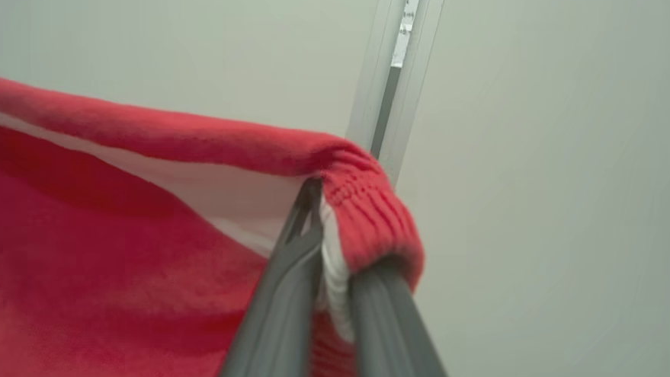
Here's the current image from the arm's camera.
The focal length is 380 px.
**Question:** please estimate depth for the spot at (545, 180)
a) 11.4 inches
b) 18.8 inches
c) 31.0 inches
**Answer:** b) 18.8 inches

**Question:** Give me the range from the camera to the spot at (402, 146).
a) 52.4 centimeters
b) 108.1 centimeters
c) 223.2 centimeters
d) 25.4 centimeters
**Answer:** a) 52.4 centimeters

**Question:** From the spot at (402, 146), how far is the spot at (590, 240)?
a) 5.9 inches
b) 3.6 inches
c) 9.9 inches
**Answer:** c) 9.9 inches

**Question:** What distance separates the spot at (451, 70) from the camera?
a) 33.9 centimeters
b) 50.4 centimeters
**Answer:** b) 50.4 centimeters

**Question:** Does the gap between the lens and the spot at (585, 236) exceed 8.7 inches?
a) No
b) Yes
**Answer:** b) Yes

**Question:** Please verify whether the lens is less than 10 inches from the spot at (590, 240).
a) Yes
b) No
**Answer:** b) No

